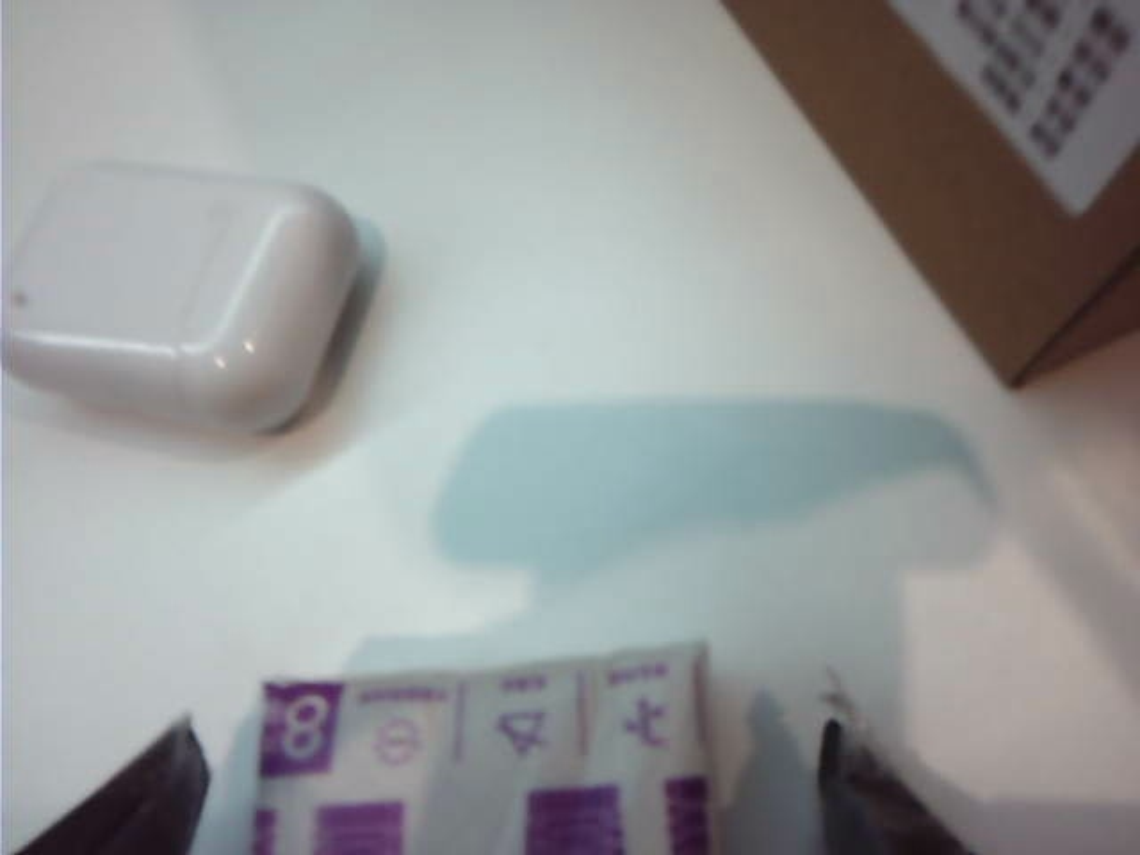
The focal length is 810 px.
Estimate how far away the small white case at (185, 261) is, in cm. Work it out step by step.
Physical span ≈ 4.0 cm
Edges: (162, 422), (199, 172)
Span in pixels = √((199 − 162)² + (422 − 172)²) = 253 px
Distance from the camera = focal length × physical span / span in pixels = 810 × 4.0 / 253 = 12.8 cm
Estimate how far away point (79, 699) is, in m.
0.121
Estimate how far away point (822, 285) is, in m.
0.136
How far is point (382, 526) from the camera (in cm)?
12.7
